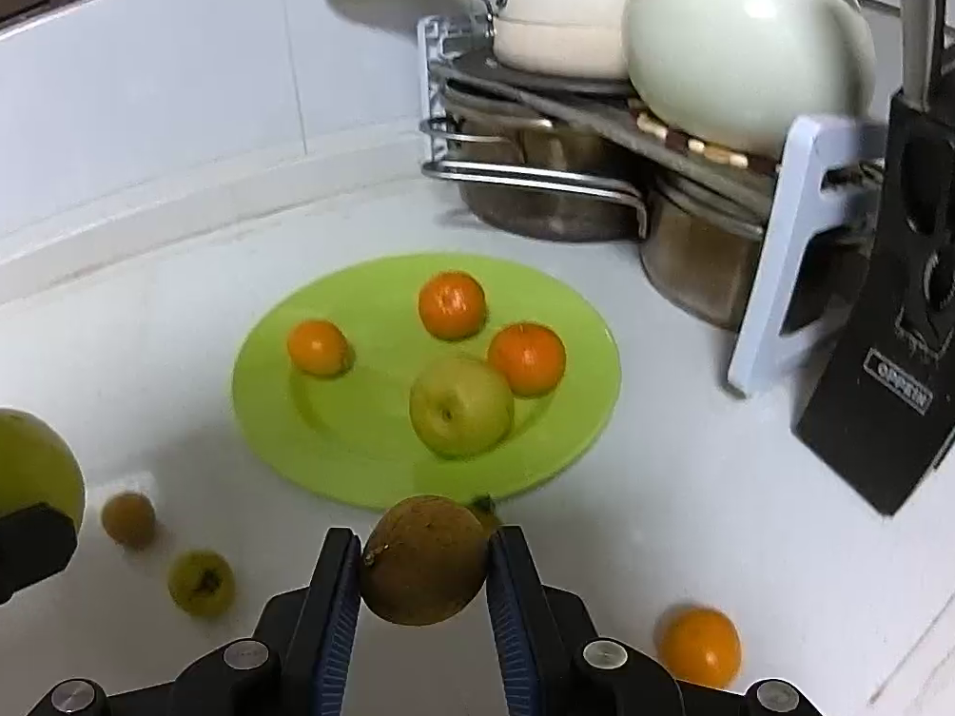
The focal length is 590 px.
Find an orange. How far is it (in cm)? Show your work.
Pixel: (528, 356)
Endpoints: (505, 327), (554, 387)
Apparent size = √((554 − 505)² + (387 − 327)²) = 77 px
True size ≈ 4.1 cm
Depth = focal length × true size / apparent size = 590 × 4.1 / 77 = 31.4 cm
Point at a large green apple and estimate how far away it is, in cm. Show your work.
Pixel: (459, 398)
Endpoints: (409, 406), (513, 406)
Apparent size = 513 − 409 = 104 px
True size ≈ 4.8 cm
Depth = focal length × true size / apparent size = 590 × 4.8 / 104 = 27.2 cm
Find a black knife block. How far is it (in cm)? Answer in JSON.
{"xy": [903, 395], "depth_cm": 21.7}
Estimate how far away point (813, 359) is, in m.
0.336
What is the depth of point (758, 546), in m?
0.241
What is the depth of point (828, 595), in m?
0.214
